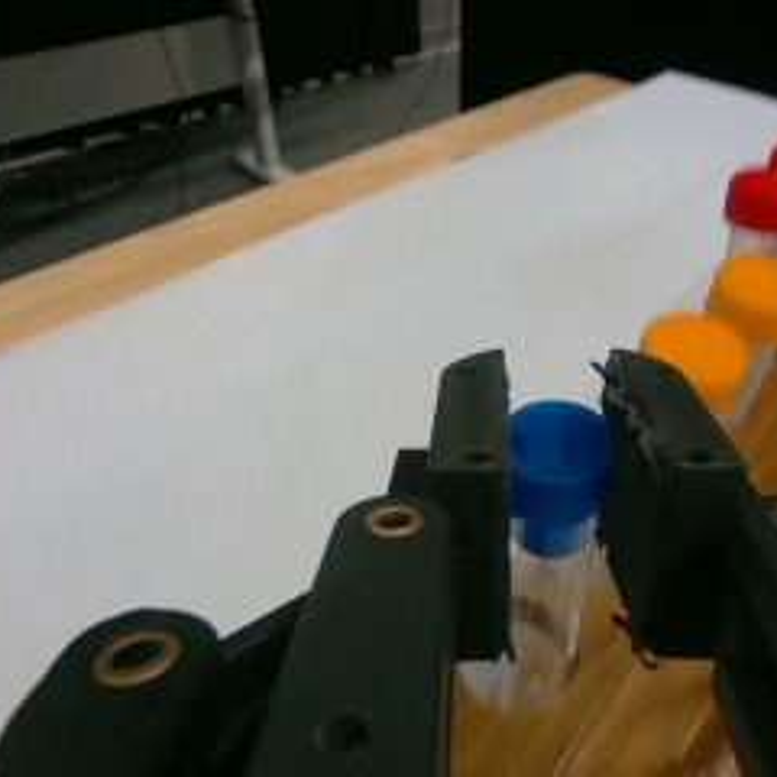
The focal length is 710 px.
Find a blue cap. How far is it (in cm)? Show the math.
Location: (558, 428)
Endpoints: (558, 403), (558, 555)
Span in pixels = 555 − 403 = 152 px
Physical span ≈ 2.1 cm
Depth = focal length × physical span / span in pixels = 710 × 2.1 / 152 = 9.8 cm
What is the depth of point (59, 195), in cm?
178.3
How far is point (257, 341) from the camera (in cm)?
33.7
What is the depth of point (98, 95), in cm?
152.0
